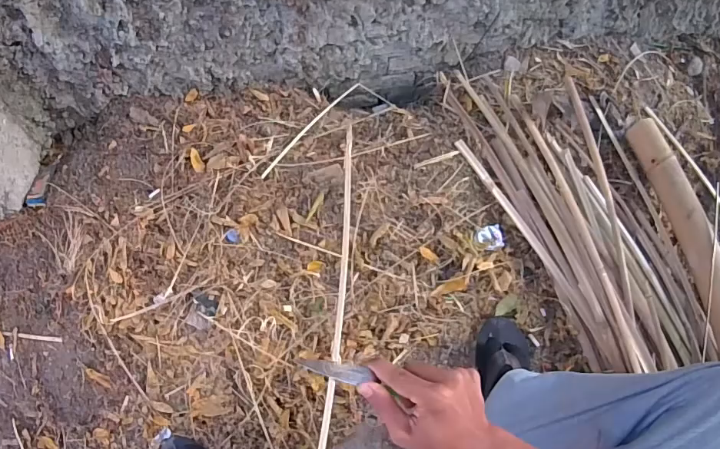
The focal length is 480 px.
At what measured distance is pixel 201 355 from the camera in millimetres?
800

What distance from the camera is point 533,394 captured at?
657mm

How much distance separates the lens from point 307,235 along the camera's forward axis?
2.913 ft

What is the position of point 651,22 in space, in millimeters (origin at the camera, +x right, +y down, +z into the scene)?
(777, -523, 991)

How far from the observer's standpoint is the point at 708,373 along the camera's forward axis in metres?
0.410

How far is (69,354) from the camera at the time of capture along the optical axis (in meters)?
0.772

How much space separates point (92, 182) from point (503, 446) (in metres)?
0.867

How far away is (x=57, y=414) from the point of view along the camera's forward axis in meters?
0.740

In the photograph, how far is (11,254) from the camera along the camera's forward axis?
791mm

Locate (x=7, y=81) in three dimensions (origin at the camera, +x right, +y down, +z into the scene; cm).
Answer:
(-69.8, -29.9, 73.0)

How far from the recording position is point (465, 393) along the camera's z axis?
40.0 cm

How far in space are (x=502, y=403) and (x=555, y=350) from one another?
0.191 metres

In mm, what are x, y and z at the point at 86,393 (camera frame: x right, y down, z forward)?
(-516, 326, 754)

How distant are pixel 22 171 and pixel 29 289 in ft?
0.855

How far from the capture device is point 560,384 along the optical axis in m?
0.637
